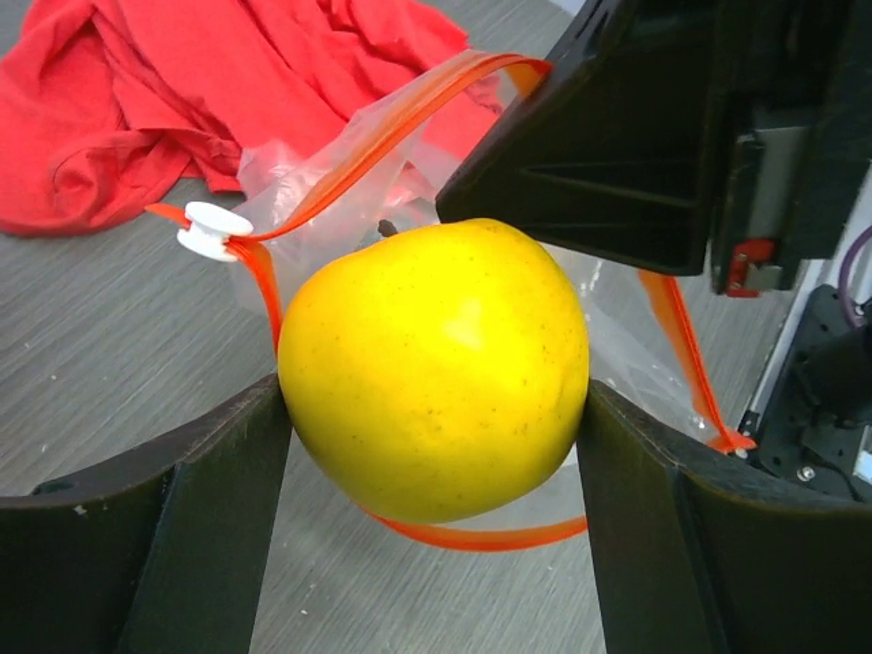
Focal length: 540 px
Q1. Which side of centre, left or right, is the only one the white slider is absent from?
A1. Right.

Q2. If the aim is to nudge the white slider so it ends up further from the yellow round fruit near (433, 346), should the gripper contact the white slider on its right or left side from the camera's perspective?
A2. Right.

